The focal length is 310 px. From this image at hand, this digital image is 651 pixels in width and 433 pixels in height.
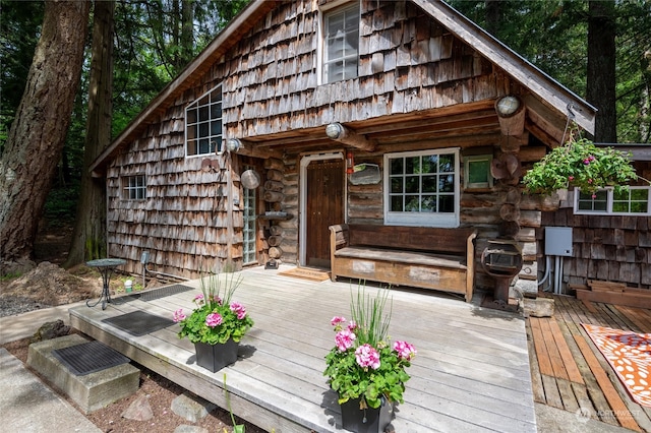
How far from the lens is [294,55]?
4.70m

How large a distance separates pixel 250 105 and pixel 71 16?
15.2ft

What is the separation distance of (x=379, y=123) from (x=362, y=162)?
3.54ft

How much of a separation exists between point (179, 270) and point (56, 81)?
4.59 meters

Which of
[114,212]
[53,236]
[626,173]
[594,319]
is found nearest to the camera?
[626,173]

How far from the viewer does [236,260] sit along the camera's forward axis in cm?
556

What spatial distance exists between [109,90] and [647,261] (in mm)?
12094

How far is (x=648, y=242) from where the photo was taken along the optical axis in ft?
16.7

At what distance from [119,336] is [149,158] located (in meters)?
4.98

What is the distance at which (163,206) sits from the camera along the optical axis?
6602mm

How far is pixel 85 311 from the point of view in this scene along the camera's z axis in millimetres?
3611

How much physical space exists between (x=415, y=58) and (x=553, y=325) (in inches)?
149

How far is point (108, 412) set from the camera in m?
2.35

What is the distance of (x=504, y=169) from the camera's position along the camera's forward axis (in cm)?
374

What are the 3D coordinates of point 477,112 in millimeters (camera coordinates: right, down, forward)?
(1855, -1272, 3781)

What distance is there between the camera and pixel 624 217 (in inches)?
207

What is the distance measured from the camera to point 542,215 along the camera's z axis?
232 inches

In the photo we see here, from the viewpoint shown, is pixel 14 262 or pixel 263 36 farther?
pixel 14 262

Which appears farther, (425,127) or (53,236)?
(53,236)

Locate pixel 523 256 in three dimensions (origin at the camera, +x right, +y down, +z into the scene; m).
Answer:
(2.45, 0.50, 3.84)

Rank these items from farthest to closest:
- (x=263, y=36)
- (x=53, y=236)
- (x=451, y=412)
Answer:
(x=53, y=236) > (x=263, y=36) > (x=451, y=412)

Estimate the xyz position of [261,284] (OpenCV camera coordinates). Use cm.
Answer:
(-98, 104, 478)

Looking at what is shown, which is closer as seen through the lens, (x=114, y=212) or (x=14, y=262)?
(x=14, y=262)
